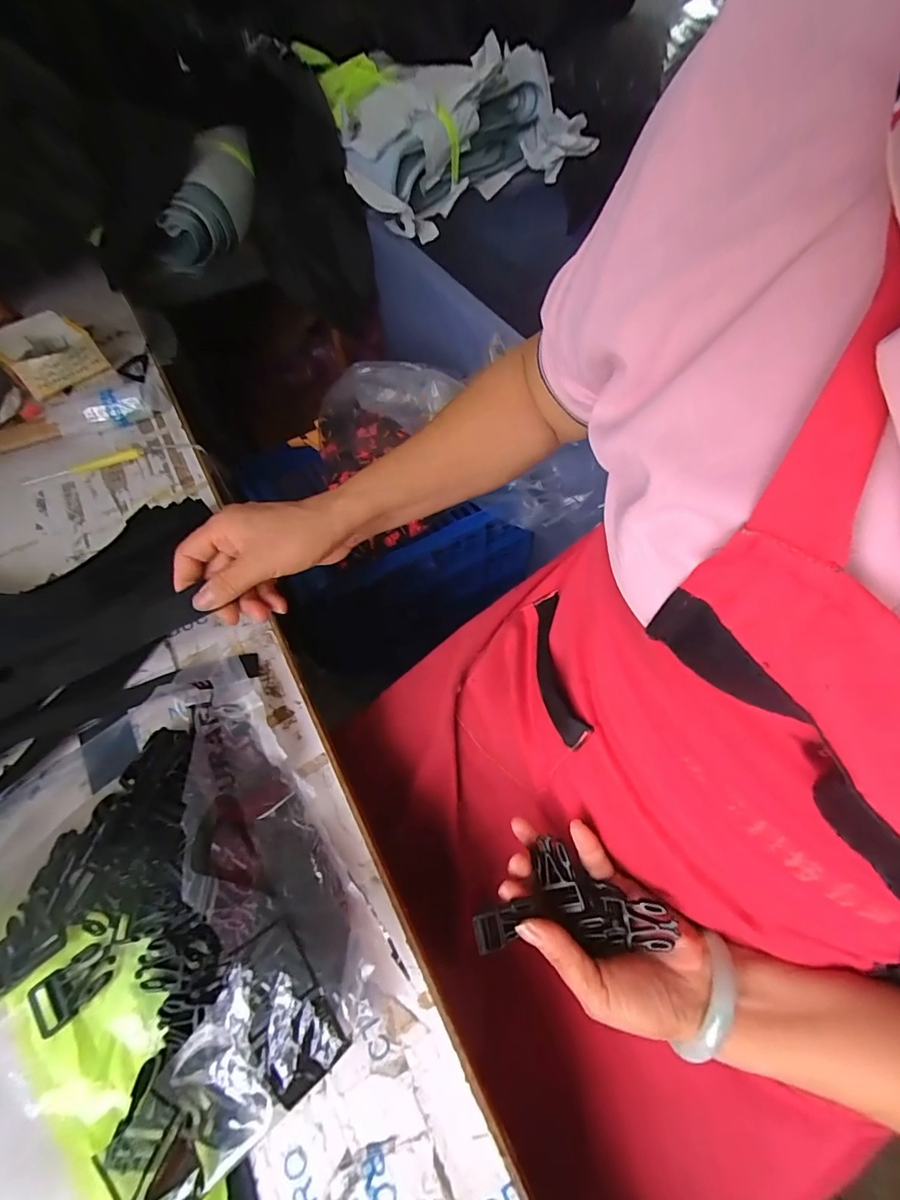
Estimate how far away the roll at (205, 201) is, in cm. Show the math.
Opposite edges: (241, 130), (173, 274)
Physical size ≈ 25.3 cm
Size in pixels = sqrt((241 - 173)^2 + (274 - 130)^2) = 159 px
Focal length ≈ 480 px
Depth = focal length * physical size / size in pixels = 480 * 25.3 / 159 = 76.4 cm
